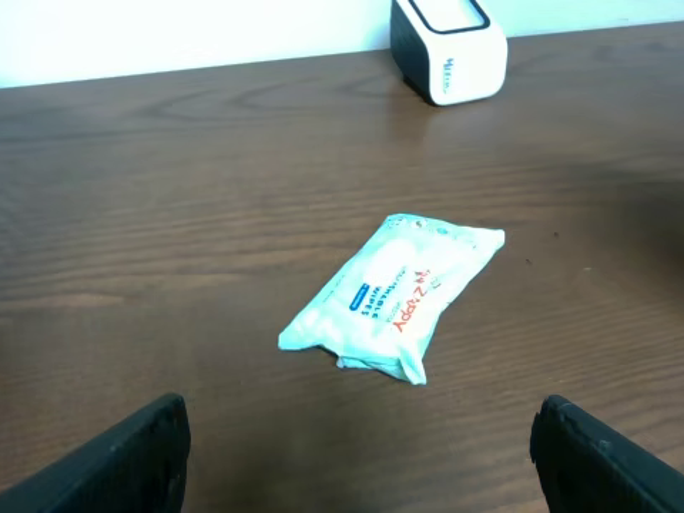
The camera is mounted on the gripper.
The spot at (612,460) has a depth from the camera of 0.066 meters.
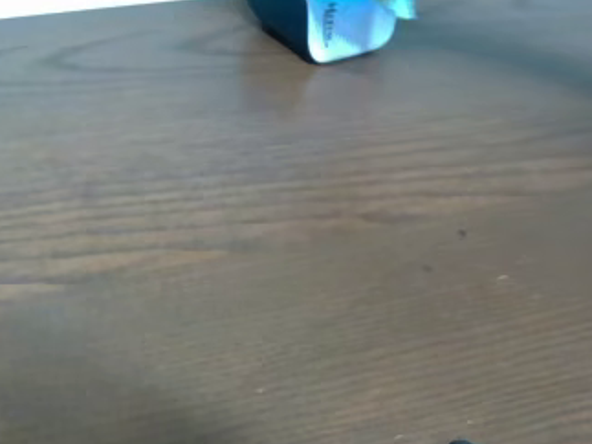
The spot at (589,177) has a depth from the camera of 0.402 meters.
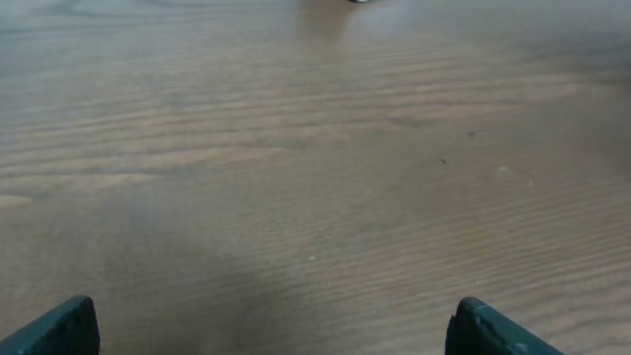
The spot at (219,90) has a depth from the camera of 0.356 meters.
